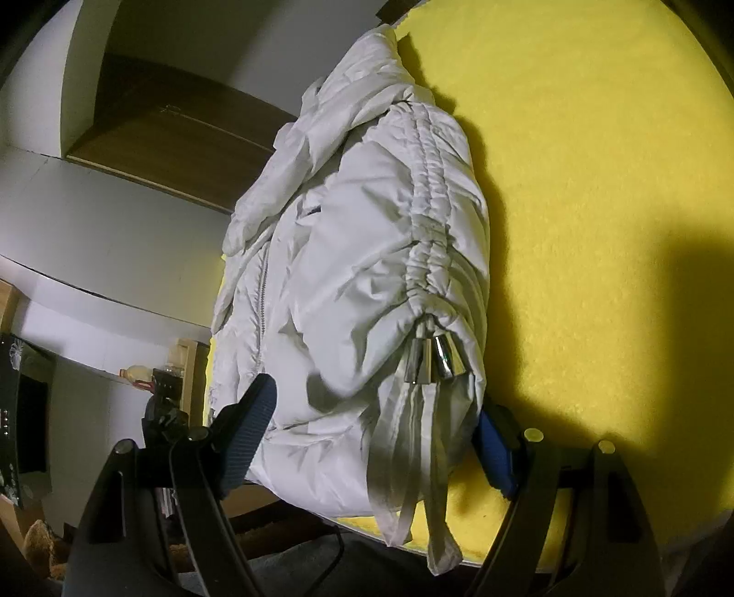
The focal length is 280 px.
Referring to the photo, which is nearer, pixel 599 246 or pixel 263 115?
pixel 599 246

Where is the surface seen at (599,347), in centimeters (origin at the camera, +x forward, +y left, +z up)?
(8.5, -9.2, -1.7)

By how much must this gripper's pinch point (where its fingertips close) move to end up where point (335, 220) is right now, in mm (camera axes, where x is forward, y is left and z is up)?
(26, 20, 84)

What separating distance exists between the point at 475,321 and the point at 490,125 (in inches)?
5.48

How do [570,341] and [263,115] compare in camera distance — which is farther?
[263,115]

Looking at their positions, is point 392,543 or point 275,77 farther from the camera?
point 275,77

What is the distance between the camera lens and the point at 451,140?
0.142 meters

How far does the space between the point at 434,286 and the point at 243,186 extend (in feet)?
4.681

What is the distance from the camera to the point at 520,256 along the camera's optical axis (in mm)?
124

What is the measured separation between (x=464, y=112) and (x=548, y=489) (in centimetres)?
23.2

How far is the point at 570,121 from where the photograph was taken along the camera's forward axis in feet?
0.341

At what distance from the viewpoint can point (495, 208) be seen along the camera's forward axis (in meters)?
0.141

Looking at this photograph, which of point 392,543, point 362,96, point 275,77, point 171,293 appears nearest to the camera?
point 392,543

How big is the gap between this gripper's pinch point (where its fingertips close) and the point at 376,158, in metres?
0.129

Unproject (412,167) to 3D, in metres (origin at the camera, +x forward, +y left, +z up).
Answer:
(0.140, -0.023, 0.074)

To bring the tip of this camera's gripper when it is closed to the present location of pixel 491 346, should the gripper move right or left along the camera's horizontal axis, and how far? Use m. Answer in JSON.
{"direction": "right", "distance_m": 0.058}

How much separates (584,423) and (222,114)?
2.006 metres

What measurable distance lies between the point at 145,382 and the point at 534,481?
1.459 metres

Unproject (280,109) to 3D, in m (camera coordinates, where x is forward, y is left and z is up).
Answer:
(1.747, 0.685, 1.514)

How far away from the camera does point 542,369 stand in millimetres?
105

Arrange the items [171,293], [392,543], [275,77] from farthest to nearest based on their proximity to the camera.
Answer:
[275,77] > [171,293] > [392,543]

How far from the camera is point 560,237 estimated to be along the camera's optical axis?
108mm

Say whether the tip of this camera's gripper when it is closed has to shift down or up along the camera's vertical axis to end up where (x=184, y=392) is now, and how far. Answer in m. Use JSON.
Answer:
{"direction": "down", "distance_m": 0.325}

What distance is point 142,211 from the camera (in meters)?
0.809

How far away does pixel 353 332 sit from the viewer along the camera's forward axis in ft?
0.374

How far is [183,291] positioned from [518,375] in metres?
1.041

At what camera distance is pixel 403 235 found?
12.0 cm
